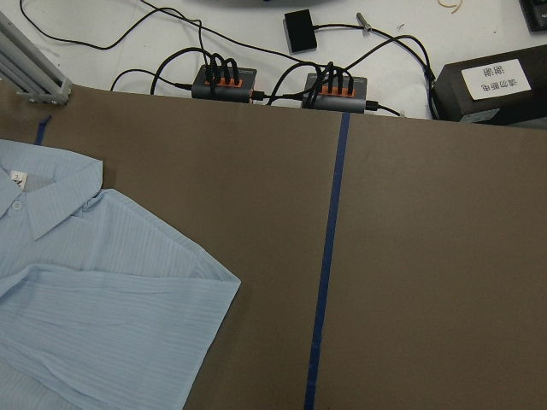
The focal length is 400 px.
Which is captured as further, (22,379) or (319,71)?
(319,71)

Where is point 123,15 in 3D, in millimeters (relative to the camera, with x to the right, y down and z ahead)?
(-271, -338, 708)

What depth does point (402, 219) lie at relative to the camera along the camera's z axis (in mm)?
459

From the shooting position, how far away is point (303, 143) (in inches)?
19.53

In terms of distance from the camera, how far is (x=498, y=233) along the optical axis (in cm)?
44.6

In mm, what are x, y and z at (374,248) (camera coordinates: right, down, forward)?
(115, 51, 453)

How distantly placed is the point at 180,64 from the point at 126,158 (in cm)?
23.9

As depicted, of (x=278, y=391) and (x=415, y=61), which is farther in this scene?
(x=415, y=61)

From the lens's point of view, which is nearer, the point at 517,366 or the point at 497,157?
the point at 517,366

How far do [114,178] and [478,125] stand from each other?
45.9 centimetres

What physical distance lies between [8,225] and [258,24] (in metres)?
0.49

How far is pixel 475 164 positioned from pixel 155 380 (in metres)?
0.44

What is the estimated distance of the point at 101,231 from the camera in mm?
487

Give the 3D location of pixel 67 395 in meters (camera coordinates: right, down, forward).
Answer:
(-0.228, 0.212, 0.433)

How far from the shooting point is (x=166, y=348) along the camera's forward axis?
0.44m

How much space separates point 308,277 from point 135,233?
21.5 centimetres

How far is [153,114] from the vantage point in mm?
526

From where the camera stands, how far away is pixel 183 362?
0.43 meters

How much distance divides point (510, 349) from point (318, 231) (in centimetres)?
23.6

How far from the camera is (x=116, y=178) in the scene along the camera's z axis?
0.51 m

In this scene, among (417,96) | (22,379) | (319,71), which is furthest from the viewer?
(417,96)

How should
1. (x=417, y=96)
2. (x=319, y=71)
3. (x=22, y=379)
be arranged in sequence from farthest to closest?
1. (x=417, y=96)
2. (x=319, y=71)
3. (x=22, y=379)

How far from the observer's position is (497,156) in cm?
47.0
